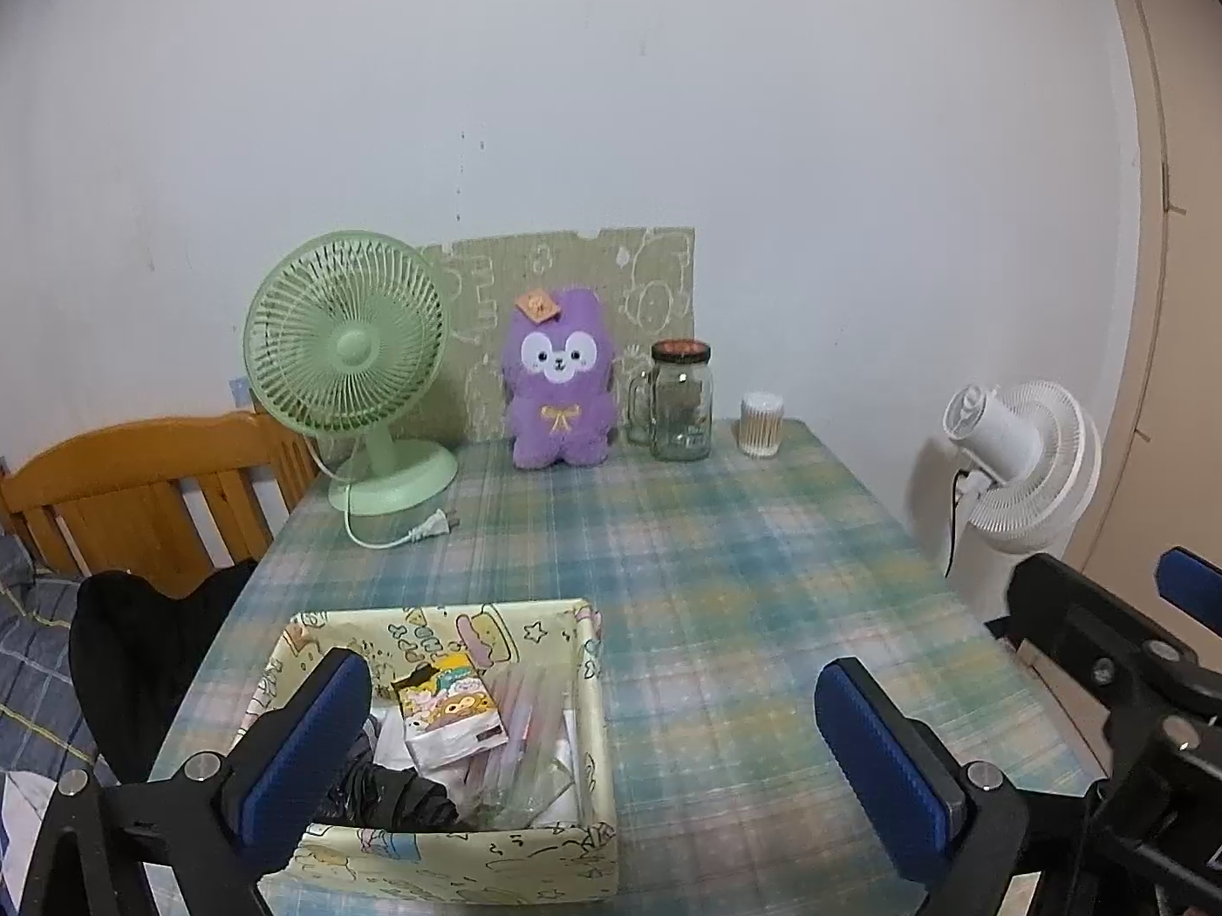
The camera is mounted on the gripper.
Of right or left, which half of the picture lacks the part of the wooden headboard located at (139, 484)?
Right
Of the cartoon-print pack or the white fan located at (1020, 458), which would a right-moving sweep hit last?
The white fan
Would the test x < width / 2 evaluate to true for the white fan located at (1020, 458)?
No
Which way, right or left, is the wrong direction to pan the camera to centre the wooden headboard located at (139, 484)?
Right
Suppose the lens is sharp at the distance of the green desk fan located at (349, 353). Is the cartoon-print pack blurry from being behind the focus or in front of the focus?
In front of the focus
